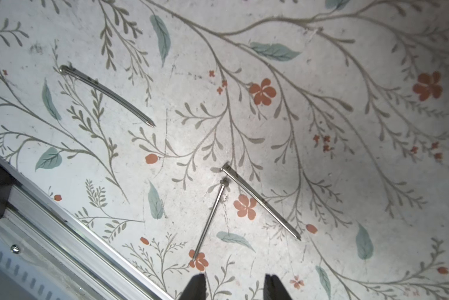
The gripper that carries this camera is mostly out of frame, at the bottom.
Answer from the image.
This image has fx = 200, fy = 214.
fingertips to the thin grey metal nail at (67, 70) along approach axis ... 0.093 m.
Tool tip up/down in camera frame to the thin grey metal nail at (67, 70) ... Up.
sideways move to the thin grey metal nail at (67, 70) ... 0.123 m left.
